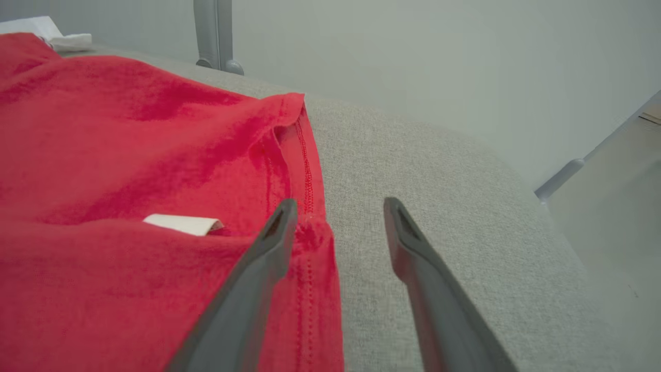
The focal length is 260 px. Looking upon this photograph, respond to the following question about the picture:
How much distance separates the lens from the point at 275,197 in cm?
16.0

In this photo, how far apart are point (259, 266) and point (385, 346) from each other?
92mm

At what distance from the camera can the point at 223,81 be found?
0.266 metres

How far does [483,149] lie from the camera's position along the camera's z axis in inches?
12.76

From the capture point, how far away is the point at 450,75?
22.21 inches

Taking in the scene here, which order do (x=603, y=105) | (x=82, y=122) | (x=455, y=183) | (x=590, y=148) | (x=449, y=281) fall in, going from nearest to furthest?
(x=449, y=281), (x=82, y=122), (x=455, y=183), (x=603, y=105), (x=590, y=148)

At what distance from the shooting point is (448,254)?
17.8cm

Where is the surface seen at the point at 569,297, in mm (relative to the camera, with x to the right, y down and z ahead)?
(182, 85, 185)

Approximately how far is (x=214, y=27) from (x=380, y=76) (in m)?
0.367

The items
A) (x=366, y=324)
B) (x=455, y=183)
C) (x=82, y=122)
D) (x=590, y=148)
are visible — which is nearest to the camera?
(x=366, y=324)

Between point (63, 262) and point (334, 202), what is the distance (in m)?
0.141

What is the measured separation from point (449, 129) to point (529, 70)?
0.390 m

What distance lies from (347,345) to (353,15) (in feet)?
1.827

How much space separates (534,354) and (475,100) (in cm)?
59.2

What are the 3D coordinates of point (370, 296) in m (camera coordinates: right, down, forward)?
(0.023, 0.062, 0.141)

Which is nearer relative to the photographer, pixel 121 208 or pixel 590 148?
pixel 121 208

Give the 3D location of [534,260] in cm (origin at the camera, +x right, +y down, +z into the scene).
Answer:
(16.5, 6.0, 20.1)

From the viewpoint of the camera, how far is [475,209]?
22.2 centimetres

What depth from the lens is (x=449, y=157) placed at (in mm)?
275

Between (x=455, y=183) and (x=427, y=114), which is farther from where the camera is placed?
(x=427, y=114)

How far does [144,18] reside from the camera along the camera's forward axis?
0.501m

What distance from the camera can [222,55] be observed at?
22.02 inches

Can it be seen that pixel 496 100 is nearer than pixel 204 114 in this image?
No
